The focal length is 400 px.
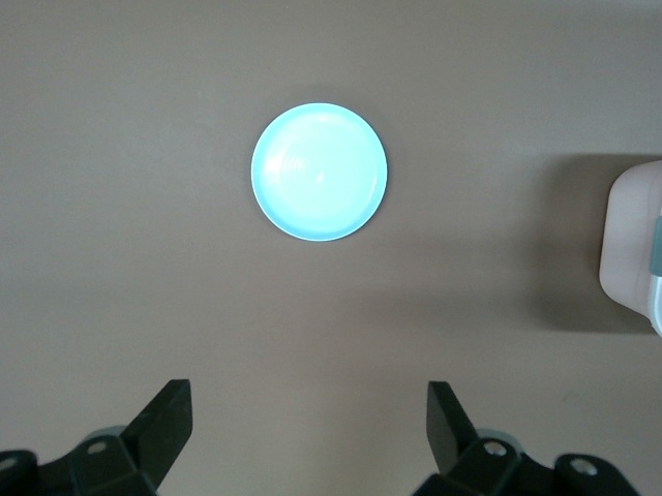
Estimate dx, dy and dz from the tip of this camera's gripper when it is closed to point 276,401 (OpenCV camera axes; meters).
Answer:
(-0.078, 0.168, 0.452)

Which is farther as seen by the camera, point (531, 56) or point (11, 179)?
point (11, 179)

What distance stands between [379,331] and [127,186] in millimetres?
423

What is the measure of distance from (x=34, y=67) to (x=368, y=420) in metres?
0.703

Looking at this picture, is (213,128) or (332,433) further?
(332,433)

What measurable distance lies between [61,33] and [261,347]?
20.57 inches

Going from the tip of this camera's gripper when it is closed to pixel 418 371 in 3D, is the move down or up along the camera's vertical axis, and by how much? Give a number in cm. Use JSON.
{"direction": "down", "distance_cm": 11.8}

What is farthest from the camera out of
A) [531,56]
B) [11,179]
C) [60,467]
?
[11,179]

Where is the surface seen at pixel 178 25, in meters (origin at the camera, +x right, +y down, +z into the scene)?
(-0.213, -0.311, 0.544)

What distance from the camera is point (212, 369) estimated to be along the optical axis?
2.007 feet

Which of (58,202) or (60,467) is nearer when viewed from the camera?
(60,467)

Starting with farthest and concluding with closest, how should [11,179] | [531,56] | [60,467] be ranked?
[11,179] → [531,56] → [60,467]

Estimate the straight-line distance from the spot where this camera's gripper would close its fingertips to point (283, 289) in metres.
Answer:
0.432

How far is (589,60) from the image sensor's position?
538mm

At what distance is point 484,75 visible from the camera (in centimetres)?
54.3

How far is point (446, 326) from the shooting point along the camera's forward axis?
0.594 metres

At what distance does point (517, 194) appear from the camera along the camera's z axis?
0.565 m

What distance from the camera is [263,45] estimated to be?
1.788 ft

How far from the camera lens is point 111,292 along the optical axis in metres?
0.599

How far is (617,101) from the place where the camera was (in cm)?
54.4

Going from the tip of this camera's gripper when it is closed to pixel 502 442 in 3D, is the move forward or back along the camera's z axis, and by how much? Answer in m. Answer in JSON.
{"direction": "back", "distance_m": 0.056}

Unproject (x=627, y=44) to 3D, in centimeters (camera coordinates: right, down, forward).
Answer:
(39.3, -27.9, 53.4)

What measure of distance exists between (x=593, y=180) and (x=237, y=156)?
1.649 feet

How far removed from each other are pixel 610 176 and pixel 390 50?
35.5 cm

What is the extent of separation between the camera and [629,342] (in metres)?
0.590

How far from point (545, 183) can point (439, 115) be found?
179 mm

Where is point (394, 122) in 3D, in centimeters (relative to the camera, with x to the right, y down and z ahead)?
(8.4, -18.0, 55.5)
